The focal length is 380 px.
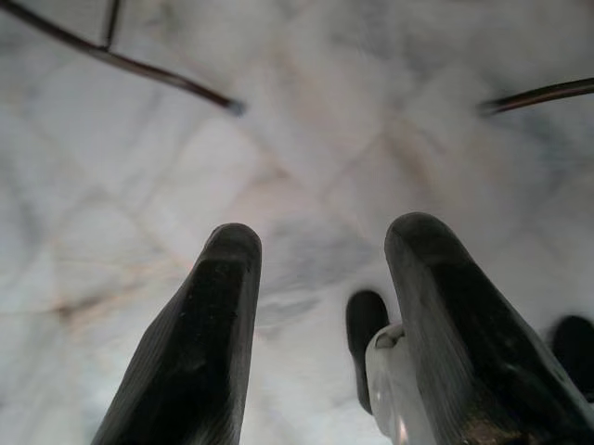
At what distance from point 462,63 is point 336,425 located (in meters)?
0.73

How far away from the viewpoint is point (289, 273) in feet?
2.13

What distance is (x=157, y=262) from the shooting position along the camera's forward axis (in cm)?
69.5

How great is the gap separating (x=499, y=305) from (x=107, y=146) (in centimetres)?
85.1

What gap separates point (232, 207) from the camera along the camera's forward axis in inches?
26.70

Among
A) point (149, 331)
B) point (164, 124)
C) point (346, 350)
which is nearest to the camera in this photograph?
point (149, 331)

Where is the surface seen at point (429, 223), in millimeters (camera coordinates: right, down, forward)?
(32, 1, 93)

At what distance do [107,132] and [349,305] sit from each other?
1.957 ft

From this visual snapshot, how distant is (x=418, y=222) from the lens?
3.70 inches

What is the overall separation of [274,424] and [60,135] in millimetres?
717

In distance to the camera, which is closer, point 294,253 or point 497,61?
point 294,253

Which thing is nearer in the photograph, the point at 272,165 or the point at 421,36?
the point at 272,165

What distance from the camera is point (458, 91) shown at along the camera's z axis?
0.76 meters

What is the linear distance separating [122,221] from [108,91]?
282 millimetres

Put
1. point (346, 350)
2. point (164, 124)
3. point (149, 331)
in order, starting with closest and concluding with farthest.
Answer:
1. point (149, 331)
2. point (346, 350)
3. point (164, 124)

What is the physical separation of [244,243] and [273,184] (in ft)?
1.93

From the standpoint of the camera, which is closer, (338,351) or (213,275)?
(213,275)

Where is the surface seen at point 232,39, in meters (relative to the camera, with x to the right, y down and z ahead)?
(-0.130, -0.357, 0.764)

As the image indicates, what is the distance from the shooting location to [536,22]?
0.81 meters

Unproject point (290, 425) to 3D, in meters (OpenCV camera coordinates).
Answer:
(-0.013, 0.340, 0.624)

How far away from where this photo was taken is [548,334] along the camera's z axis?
59.4cm

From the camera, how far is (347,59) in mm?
734

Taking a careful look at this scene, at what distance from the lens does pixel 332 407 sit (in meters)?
0.61
